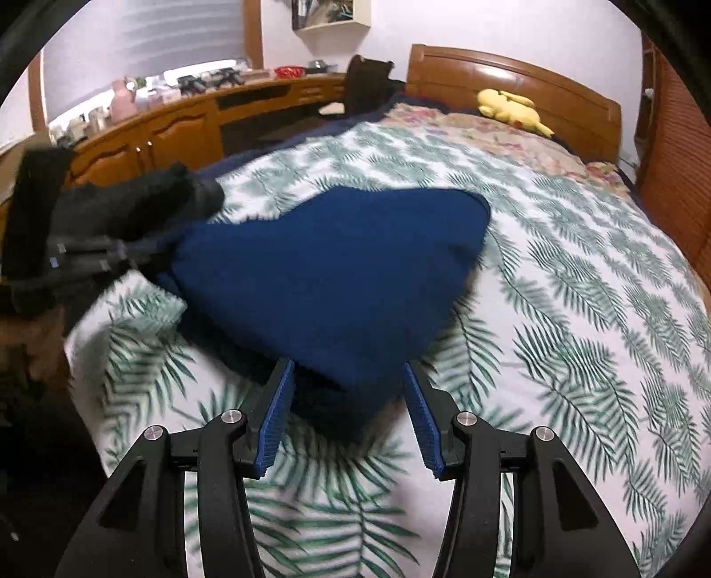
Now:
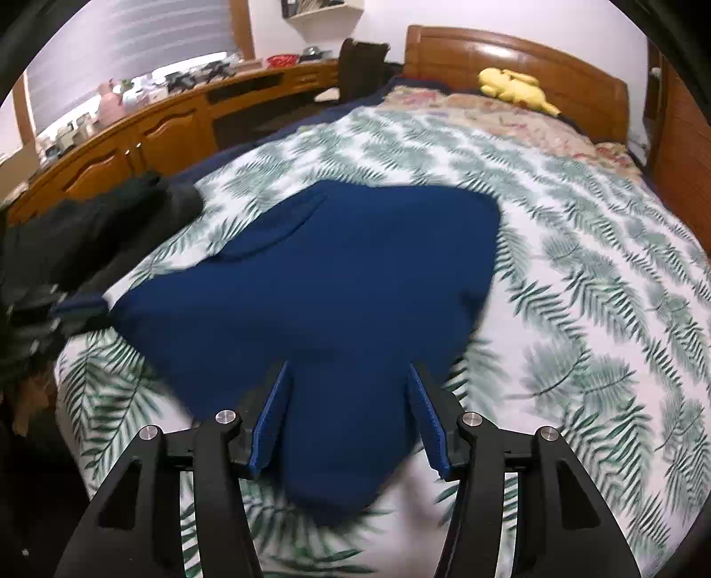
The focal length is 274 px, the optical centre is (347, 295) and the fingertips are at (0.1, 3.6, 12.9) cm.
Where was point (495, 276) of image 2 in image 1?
[486, 272]
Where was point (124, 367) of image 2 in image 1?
[151, 335]
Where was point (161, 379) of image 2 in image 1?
[191, 346]
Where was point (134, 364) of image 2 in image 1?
[162, 333]
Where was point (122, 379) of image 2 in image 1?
[150, 345]
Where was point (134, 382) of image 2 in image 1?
[163, 348]
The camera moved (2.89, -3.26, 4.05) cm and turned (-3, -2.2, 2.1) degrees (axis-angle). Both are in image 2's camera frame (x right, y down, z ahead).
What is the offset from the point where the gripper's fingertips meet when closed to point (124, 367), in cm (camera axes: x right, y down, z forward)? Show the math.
In image 1: (151, 335)
Lens distortion: too large to triangulate
Estimated depth: about 19.2 cm
Right of the camera: about -21.6 cm
Down from the camera: about 6.9 cm
Offset = (right, down, depth) - fingertips = (-21.6, 6.9, 19.2) - (0.1, 3.6, 12.9) = (-21.7, 3.3, 6.3) cm
If I closed now, would that point be between the fingertips? no
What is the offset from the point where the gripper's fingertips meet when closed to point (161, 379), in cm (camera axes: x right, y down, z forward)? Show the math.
In image 1: (191, 346)
Lens distortion: too large to triangulate
Estimated depth: about 19.2 cm
Right of the camera: about -16.4 cm
Down from the camera: about 7.4 cm
Offset = (right, down, depth) - fingertips = (-16.4, 7.4, 19.2) - (0.1, 3.6, 12.9) = (-16.5, 3.8, 6.3) cm
If I closed now, would that point be between the fingertips? no
